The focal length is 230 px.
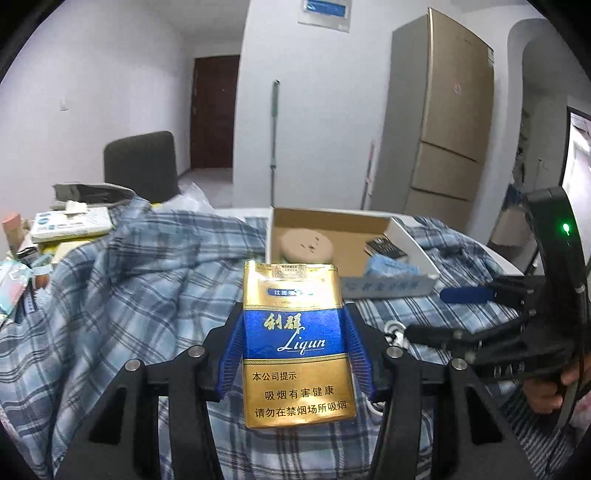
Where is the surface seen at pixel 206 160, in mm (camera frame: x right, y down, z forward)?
(-1604, -1609, 3681)

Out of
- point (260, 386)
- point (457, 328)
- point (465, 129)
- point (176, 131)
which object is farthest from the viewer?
point (176, 131)

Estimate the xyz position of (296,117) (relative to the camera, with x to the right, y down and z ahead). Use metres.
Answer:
(0.010, -0.812, 1.227)

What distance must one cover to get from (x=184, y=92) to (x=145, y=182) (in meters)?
3.166

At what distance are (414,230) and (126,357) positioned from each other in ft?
1.728

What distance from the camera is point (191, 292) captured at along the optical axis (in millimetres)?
257

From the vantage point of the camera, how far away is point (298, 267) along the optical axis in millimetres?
126

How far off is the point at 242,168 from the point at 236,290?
126.0 centimetres

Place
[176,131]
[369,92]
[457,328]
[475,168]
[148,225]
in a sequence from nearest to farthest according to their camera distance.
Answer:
[457,328]
[148,225]
[475,168]
[369,92]
[176,131]

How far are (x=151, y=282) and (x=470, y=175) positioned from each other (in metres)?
1.497

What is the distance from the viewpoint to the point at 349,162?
1405mm

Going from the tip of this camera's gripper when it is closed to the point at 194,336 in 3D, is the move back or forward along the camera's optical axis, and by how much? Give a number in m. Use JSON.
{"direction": "forward", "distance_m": 0.074}

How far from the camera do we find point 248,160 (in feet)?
4.396

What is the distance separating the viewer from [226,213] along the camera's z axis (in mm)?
483

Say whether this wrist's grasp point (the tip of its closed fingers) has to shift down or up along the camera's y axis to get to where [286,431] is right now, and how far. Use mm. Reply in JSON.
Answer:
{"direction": "down", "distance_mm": 109}

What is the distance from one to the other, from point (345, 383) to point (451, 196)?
1347mm

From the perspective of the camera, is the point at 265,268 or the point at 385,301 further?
the point at 385,301

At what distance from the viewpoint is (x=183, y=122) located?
9.866 feet

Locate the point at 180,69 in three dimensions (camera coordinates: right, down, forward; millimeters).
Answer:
(-1751, -2750, 2320)

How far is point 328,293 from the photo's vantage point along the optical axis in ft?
0.396

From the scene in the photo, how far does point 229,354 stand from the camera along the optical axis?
3.08 inches

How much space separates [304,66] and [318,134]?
472mm

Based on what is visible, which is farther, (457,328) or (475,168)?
(475,168)

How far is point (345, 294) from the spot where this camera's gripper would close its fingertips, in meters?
0.157

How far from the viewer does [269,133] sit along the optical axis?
1.266 metres

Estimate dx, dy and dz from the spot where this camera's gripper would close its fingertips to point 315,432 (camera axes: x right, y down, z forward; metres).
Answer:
(0.016, 0.112, 0.007)

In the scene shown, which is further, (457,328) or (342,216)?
(342,216)
